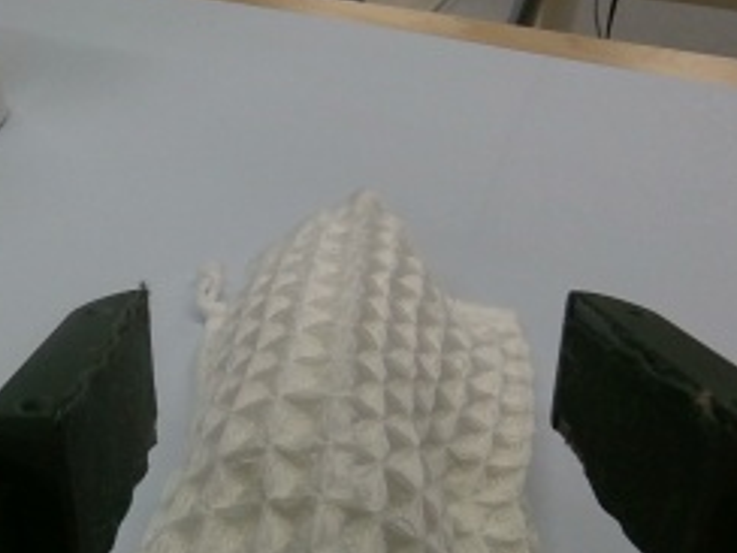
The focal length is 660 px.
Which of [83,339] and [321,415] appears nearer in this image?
[83,339]

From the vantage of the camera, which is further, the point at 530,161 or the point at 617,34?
the point at 617,34

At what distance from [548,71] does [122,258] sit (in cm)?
25.8

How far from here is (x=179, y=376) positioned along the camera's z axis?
20.8cm

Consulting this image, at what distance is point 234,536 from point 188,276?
0.144 metres

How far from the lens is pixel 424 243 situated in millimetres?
262

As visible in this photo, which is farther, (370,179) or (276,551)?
(370,179)

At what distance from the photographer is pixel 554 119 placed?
1.113 ft

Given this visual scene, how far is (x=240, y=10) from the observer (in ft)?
1.461

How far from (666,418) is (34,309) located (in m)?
0.215

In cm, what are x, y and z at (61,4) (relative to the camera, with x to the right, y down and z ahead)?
(-21.8, -19.4, 45.2)

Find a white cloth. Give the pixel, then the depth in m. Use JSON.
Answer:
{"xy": [360, 436], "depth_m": 0.125}

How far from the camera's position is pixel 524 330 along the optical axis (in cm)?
22.8

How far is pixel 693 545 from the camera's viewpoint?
0.074 metres

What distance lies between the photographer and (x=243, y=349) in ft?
0.510

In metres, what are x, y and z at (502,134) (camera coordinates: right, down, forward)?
(0.064, -0.068, 0.326)

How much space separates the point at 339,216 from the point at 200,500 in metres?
0.092

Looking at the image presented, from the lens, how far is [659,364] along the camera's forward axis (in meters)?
0.082
